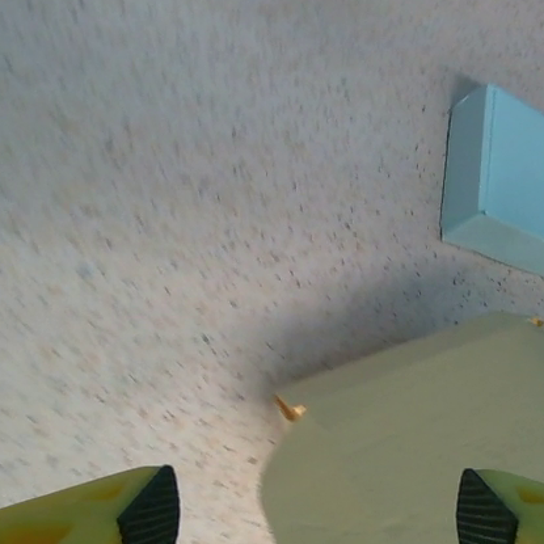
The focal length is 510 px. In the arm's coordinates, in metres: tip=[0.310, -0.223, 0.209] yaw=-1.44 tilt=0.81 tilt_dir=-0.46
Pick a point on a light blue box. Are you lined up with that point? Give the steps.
Light blue box: pixel (534, 185)
Spot straight below the gripper: (126, 429)
Error right in the image ≈ 0.268 m
Error up in the image ≈ 0.172 m
Image right, in the arm's axes = (cos(yaw), sin(yaw)) = (cos(-1.44), sin(-1.44)) = (0.130, -0.991)
Image up, in the arm's axes = (-sin(yaw), cos(yaw)) = (0.991, 0.130)
Move = error right · image right + error up · image up = 0.268 · (0.130, -0.991) + 0.172 · (0.991, 0.130) = (0.205, -0.243) m
Target = tip + move = (0.310, -0.223) + (0.205, -0.243) = (0.515, -0.466) m
Distance to move = √(0.205² + (-0.243)²) = 0.318 m
Lined up (within 0.02 m)? 0.318 ≥ 0.02, so no
